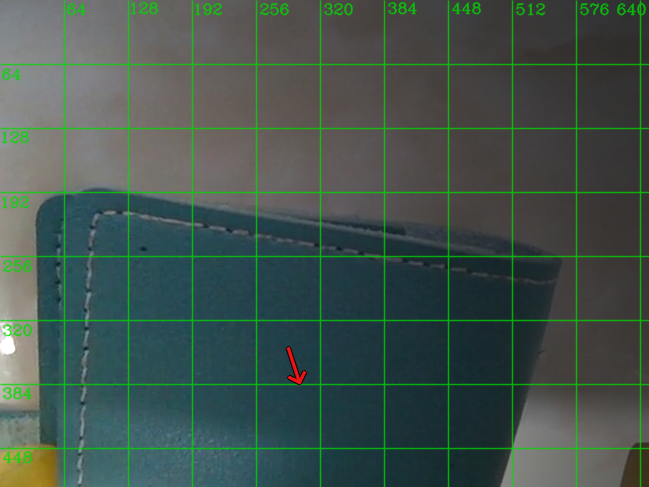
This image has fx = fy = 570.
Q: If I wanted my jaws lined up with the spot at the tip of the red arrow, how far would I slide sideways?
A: 0.3 inches left
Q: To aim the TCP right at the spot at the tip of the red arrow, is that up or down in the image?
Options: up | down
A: up
